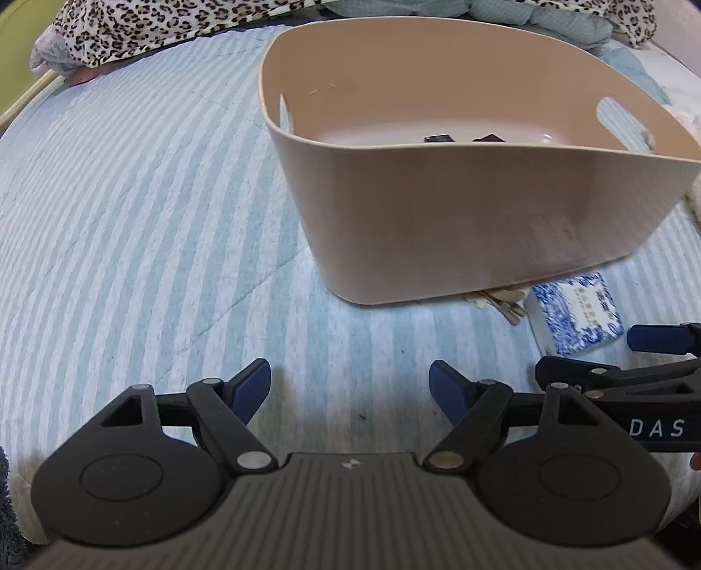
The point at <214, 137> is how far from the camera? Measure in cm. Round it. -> 27 cm
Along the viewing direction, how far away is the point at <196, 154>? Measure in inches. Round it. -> 10 in
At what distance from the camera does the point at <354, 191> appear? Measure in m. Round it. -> 0.10 m
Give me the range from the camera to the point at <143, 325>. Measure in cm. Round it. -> 18 cm
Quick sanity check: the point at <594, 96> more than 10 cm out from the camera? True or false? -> True
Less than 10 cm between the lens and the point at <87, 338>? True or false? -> False
